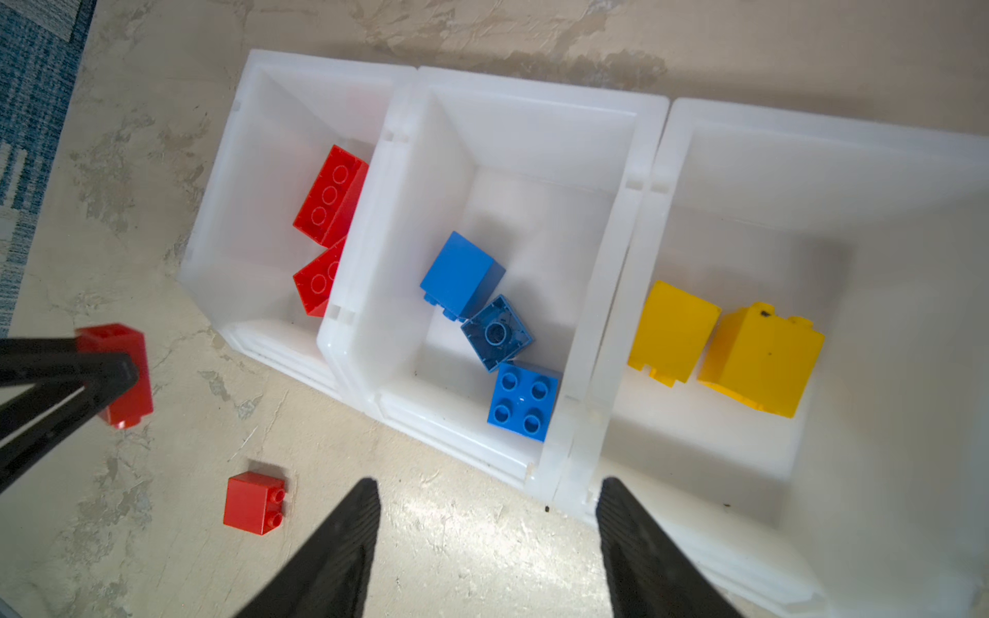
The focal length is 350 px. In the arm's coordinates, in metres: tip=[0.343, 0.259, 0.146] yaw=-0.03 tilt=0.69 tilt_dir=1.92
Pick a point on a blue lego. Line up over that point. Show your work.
Blue lego: at (496, 331)
Where the gripper would land: (535, 438)
Gap right in the image ~ -0.027 m
Gap up in the image ~ 0.053 m
Image right, in the arm's axes = (cos(yaw), sin(yaw)) = (cos(-0.03), sin(-0.03)) = (1.000, -0.030)
Image up, in the arm's axes = (-sin(yaw), cos(yaw)) = (0.030, 1.000)
Move = gap right * image right + gap up * image up = -0.027 * (1.000, -0.030) + 0.053 * (0.030, 1.000) = (-0.025, 0.054) m
Goal = tip + move = (0.343, 0.259) + (-0.025, 0.054) = (0.318, 0.313) m
Length of the move = sqrt((-0.025)**2 + 0.054**2) = 0.060 m
Already lined up (within 0.02 m)? 0.060 >= 0.02, so no
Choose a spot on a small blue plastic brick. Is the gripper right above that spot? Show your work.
Small blue plastic brick: at (465, 273)
Where the gripper would land: (535, 438)
Gap right in the image ~ -0.040 m
Gap up in the image ~ 0.084 m
Image right, in the arm's axes = (cos(yaw), sin(yaw)) = (cos(-0.03), sin(-0.03)) = (1.000, -0.030)
Image up, in the arm's axes = (-sin(yaw), cos(yaw)) = (0.030, 1.000)
Move = gap right * image right + gap up * image up = -0.040 * (1.000, -0.030) + 0.084 * (0.030, 1.000) = (-0.037, 0.085) m
Goal = tip + move = (0.343, 0.259) + (-0.037, 0.085) = (0.306, 0.344) m
Length of the move = sqrt((-0.037)**2 + 0.085**2) = 0.093 m
Lined up (within 0.02 m)? 0.093 >= 0.02, so no
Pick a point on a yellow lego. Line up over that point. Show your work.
Yellow lego: at (764, 350)
Where the gripper would land: (535, 438)
Gap right in the image ~ 0.106 m
Gap up in the image ~ 0.040 m
Image right, in the arm's axes = (cos(yaw), sin(yaw)) = (cos(-0.03), sin(-0.03)) = (1.000, -0.030)
Image up, in the arm's axes = (-sin(yaw), cos(yaw)) = (0.030, 1.000)
Move = gap right * image right + gap up * image up = 0.106 * (1.000, -0.030) + 0.040 * (0.030, 1.000) = (0.107, 0.037) m
Goal = tip + move = (0.343, 0.259) + (0.107, 0.037) = (0.450, 0.296) m
Length of the move = sqrt(0.107**2 + 0.037**2) = 0.113 m
Already lined up (within 0.02 m)? 0.113 >= 0.02, so no
